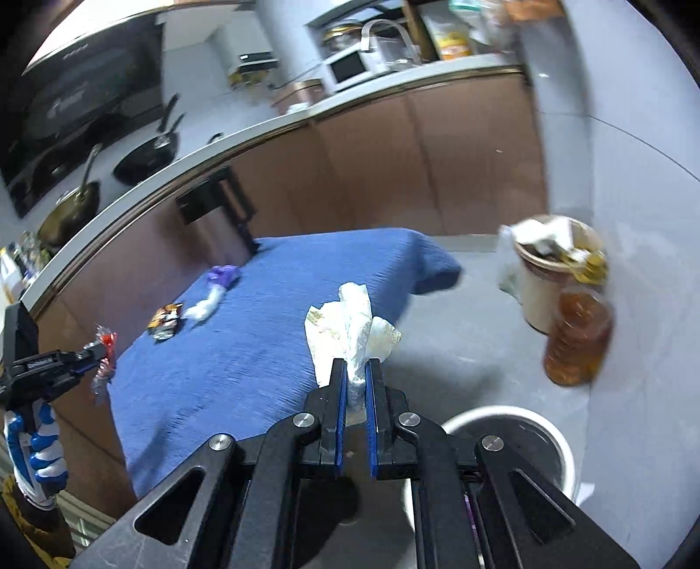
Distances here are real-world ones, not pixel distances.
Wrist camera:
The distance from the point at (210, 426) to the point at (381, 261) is 32.1 centimetres.
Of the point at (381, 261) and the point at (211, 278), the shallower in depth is the point at (381, 261).
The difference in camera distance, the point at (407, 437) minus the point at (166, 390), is -26.3 centimetres.
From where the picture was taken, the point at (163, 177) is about 56.7 centimetres away.
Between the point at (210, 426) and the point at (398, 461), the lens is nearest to the point at (398, 461).
